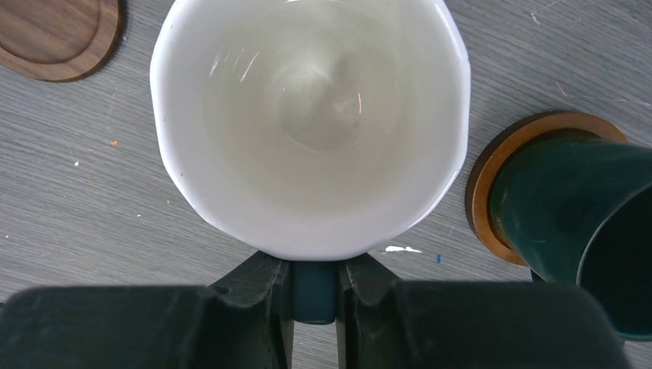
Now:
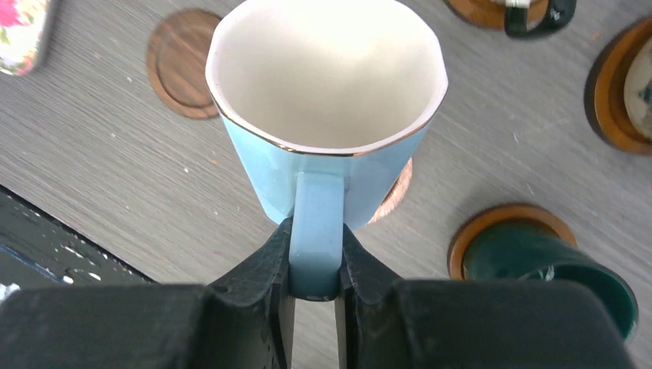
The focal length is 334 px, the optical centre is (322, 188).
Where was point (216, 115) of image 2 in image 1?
[94, 71]
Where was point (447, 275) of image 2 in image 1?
[470, 230]
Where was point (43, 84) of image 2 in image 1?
out of view
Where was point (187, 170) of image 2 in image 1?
[77, 163]
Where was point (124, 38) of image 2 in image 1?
out of view
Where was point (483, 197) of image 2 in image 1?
[500, 113]
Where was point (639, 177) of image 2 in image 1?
out of view
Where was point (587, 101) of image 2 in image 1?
out of view
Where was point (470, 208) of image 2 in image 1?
[485, 133]
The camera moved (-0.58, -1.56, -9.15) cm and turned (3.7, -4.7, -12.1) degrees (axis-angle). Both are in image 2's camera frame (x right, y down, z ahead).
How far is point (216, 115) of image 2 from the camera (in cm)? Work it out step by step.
In image 1: (94, 71)
Lens distortion: small
Corrected for the turn = (94, 71) rotated by (-3.7, 4.7, 12.1) degrees = (161, 60)
Parallax in x = 161 − 216 = -55 px
Pixels from centre = 161 − 322 = -161 px
Depth = (focal length × move right − pixels from centre × move ahead) ÷ parallax = (334 × (-0.58) − (-161) × (-9.15)) ÷ (-55) = (-193.72 − 1473.15) ÷ (-55) = -1666.87 ÷ (-55) = 30.3 cm
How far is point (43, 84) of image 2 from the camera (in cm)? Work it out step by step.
In image 1: out of view, so can't triangulate
Estimated depth ≈ 31.1 cm
